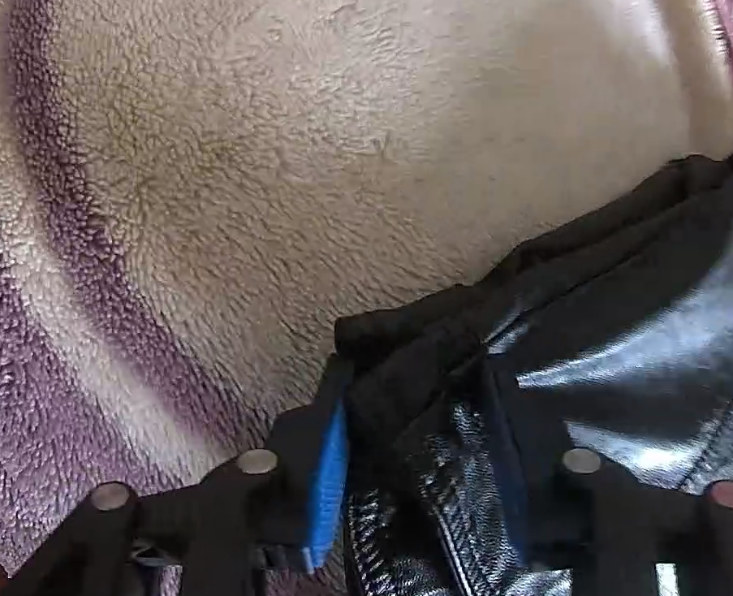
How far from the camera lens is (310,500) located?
0.082 metres

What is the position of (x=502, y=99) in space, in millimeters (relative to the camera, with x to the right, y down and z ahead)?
(49, -71, 168)

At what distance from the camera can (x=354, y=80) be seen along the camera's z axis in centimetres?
14.3

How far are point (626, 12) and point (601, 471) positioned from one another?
23.5cm

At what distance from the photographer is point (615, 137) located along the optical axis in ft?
0.640

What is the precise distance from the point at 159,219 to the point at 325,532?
0.084m

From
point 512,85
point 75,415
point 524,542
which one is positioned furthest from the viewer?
point 512,85

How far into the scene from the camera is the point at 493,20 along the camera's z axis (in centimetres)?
16.7

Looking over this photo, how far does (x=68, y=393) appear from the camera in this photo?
0.362 ft

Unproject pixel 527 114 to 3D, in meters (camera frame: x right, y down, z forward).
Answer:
(0.060, -0.068, 0.173)

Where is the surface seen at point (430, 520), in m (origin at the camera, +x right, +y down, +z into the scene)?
(0.015, 0.056, 0.116)

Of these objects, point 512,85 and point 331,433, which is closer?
point 331,433

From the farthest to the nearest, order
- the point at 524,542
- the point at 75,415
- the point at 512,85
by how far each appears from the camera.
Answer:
the point at 512,85
the point at 75,415
the point at 524,542

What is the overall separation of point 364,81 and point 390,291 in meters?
0.064

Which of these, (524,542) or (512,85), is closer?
(524,542)

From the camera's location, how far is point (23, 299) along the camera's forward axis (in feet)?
0.341

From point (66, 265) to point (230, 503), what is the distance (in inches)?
2.83

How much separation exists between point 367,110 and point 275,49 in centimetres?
3.4

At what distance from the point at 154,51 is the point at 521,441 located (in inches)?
5.09

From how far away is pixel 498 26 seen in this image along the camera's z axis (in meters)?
0.167

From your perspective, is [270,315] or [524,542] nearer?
[524,542]

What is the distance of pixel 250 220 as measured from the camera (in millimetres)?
130

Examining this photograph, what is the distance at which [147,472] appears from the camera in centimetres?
11.8
